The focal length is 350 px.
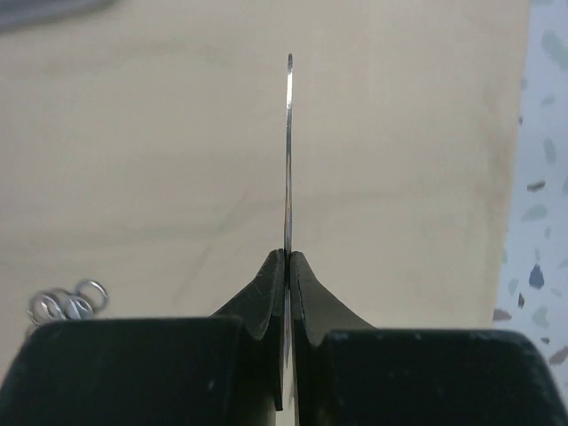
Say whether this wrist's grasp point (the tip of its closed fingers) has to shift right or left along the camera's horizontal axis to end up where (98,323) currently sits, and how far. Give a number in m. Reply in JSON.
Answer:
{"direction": "left", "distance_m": 0.018}

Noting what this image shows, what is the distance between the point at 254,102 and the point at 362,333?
23.8cm

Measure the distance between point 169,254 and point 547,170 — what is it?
0.989ft

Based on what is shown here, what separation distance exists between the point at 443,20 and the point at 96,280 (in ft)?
1.067

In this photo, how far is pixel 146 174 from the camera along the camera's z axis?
0.260 metres

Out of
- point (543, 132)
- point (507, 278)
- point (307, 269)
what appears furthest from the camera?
point (507, 278)

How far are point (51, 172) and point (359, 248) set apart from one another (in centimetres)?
24.1

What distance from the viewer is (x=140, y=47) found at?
24.0 cm

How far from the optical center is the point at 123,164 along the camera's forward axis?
258 millimetres

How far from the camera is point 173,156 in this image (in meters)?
0.257

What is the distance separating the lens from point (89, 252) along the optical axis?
0.274 metres

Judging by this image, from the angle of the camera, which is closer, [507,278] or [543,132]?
[543,132]

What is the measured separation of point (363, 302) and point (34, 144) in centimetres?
28.0

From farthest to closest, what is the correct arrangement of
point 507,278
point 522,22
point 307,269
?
1. point 507,278
2. point 522,22
3. point 307,269

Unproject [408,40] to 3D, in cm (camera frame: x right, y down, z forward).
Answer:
(8.2, -12.4, 24.1)

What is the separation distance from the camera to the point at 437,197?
26.7 centimetres

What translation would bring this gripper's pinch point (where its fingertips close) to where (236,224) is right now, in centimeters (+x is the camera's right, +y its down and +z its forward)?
(-4.1, -1.3, 12.1)

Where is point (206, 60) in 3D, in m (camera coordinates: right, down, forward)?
(-0.059, -0.110, 0.243)

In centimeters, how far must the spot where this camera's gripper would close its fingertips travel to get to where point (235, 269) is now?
13.9

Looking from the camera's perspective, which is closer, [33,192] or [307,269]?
[307,269]

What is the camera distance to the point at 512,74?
248 millimetres

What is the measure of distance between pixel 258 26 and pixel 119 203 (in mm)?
164

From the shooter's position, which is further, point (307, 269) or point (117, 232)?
point (117, 232)

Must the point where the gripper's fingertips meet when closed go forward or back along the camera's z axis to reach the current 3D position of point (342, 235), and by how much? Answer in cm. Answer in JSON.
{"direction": "forward", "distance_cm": 12.4}

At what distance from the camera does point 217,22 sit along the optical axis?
237 mm

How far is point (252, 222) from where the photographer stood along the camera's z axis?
27.0 centimetres

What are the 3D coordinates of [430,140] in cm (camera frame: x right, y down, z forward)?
(10.3, -5.8, 25.7)
